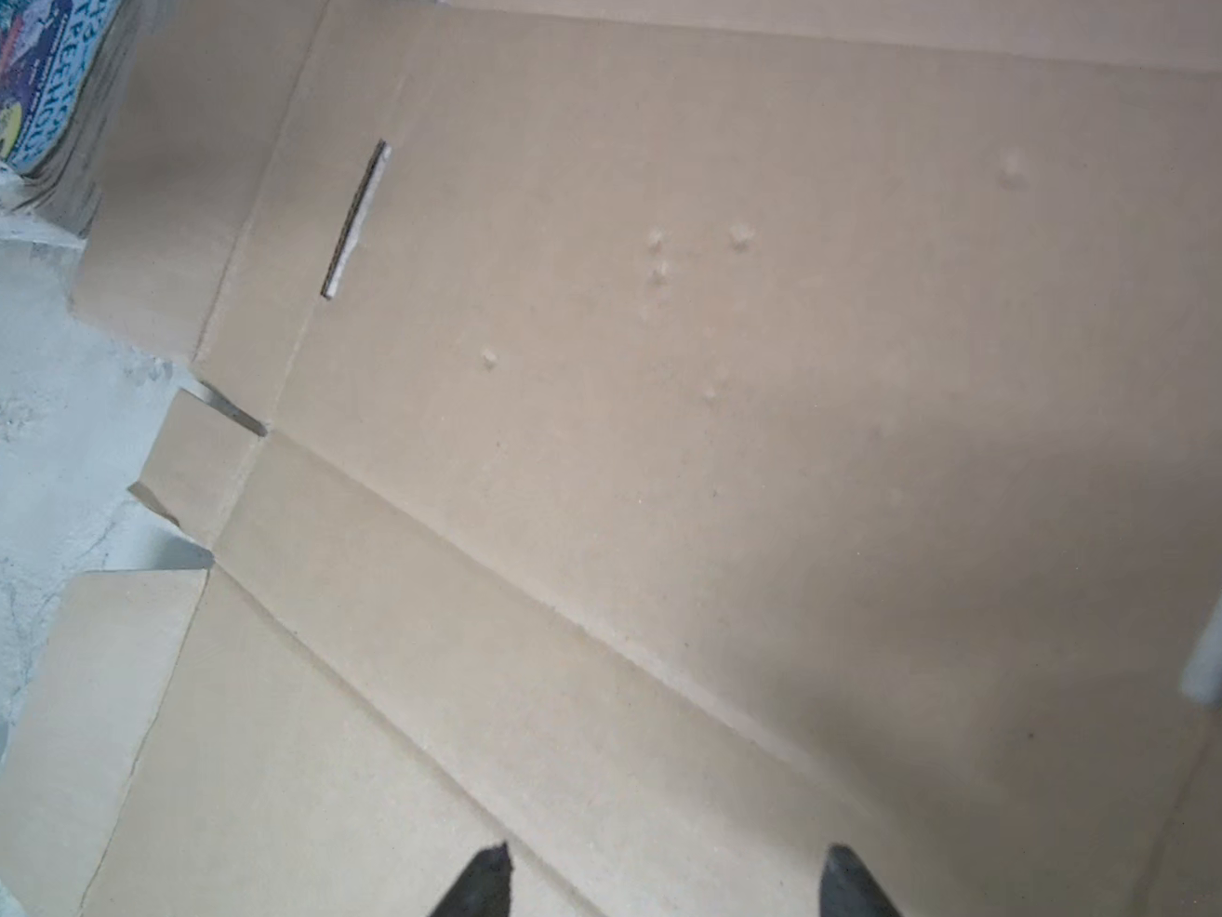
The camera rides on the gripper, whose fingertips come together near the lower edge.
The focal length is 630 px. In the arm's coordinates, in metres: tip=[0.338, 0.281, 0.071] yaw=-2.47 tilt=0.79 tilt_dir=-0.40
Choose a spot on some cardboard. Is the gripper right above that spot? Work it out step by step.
Cardboard: at (124, 613)
Spot straight below the gripper: (758, 819)
Offset right in the image ≈ -0.274 m
Offset up in the image ≈ 0.054 m
Image right, in the arm's axes = (cos(yaw), sin(yaw)) = (cos(-2.47), sin(-2.47)) = (-0.783, -0.622)
Image up, in the arm's axes = (-sin(yaw), cos(yaw)) = (0.622, -0.783)
Move = offset right × image right + offset up × image up = -0.274 × (-0.783, -0.622) + 0.054 × (0.622, -0.783) = (0.248, 0.128) m
Goal = tip + move = (0.338, 0.281) + (0.248, 0.128) = (0.586, 0.409) m
Length of the move = √(0.248² + 0.128²) = 0.279 m
Lined up (within 0.02 m)? 0.279 ≥ 0.02, so no
